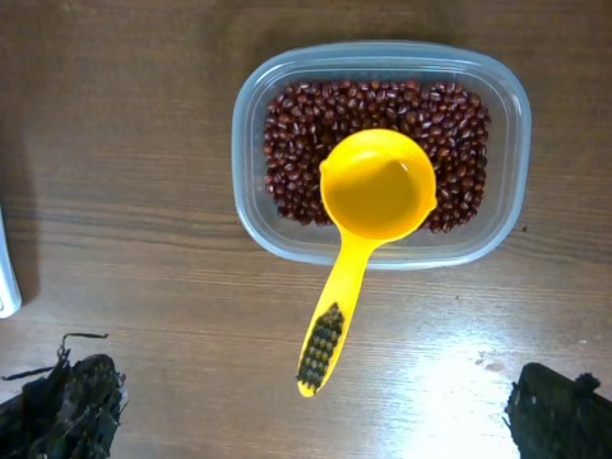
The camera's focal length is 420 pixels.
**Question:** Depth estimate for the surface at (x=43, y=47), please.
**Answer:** 0.298 m

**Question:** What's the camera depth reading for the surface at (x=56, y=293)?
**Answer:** 0.338 m

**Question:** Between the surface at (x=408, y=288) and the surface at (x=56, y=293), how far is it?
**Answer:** 0.281 m

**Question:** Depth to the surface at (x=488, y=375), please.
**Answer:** 0.325 m

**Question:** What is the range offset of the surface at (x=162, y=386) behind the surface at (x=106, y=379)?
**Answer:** 0.258 m

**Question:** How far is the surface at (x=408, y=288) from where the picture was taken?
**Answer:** 0.315 m

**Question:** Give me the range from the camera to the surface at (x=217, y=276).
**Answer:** 0.324 m

